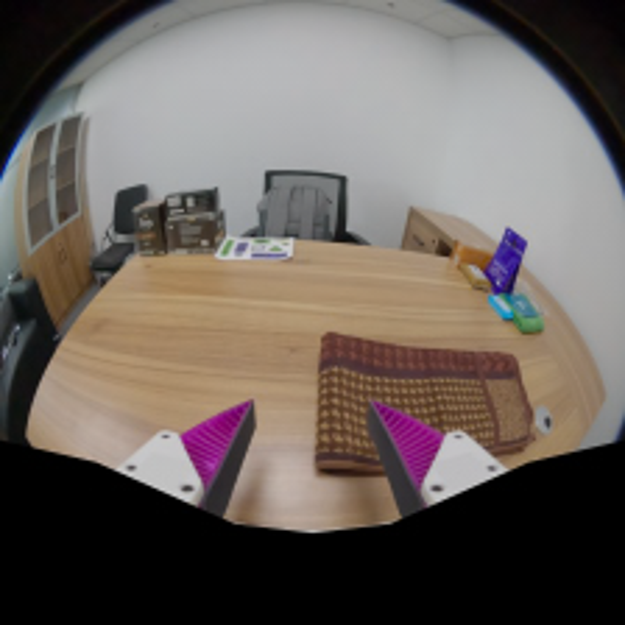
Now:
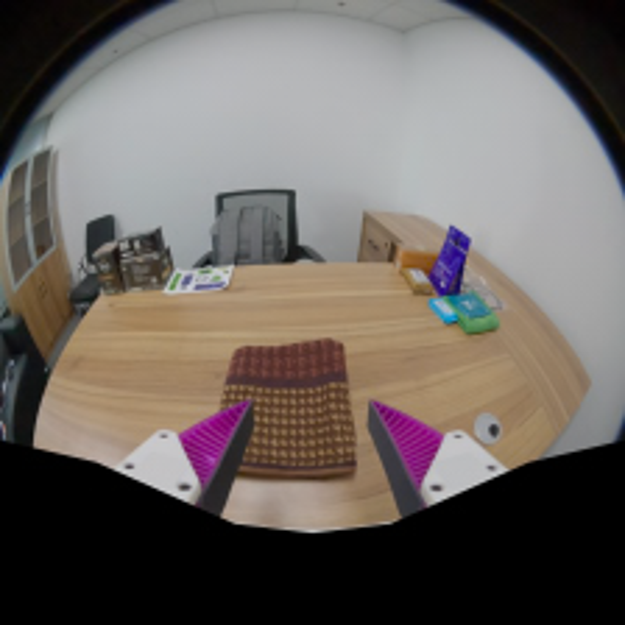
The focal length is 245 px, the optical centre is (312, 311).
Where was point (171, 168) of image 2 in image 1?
[214, 143]
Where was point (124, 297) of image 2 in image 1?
[164, 259]
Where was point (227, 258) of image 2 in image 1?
[276, 234]
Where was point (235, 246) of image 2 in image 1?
[285, 224]
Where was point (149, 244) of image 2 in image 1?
[205, 202]
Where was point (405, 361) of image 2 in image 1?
[478, 350]
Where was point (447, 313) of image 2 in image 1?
[505, 310]
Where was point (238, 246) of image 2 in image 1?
[287, 225]
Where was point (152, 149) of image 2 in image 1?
[194, 122]
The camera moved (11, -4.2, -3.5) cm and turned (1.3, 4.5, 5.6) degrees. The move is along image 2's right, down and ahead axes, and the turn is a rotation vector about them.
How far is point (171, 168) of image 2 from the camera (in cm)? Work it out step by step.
Same point in image 1: (214, 143)
Lens distortion: too large to triangulate
Depth ≈ 125.8 cm
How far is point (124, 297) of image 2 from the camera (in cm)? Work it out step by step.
Same point in image 1: (164, 259)
Lens distortion: too large to triangulate
Depth ≈ 55.3 cm
